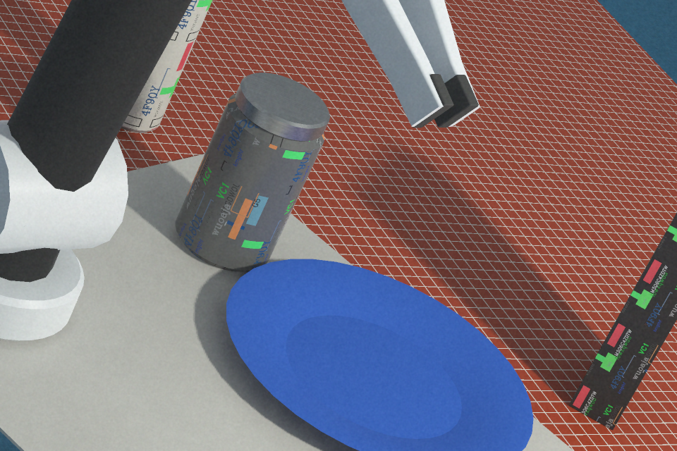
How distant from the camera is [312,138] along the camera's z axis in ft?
5.634

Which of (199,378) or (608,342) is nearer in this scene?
(199,378)

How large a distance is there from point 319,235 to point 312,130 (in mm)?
177

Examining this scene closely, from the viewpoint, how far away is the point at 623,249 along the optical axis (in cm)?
206.1

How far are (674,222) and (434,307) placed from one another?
20.4cm

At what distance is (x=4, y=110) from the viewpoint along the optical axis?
1836mm

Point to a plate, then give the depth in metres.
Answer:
(375, 360), 1.737 metres

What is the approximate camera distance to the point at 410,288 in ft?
5.961

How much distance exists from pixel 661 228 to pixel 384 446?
22.66 inches

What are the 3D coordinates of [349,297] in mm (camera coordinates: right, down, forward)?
(8, 54, 1785)

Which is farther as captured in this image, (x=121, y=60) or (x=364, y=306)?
(x=364, y=306)

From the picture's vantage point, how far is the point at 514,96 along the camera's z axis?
7.335 feet

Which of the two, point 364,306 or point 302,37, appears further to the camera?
point 302,37

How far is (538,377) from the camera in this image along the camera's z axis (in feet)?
5.980

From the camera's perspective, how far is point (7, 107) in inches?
72.52

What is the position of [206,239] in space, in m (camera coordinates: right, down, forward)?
(-0.097, 0.010, 1.750)

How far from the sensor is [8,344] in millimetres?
1579

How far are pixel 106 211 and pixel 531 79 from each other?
2.620 feet
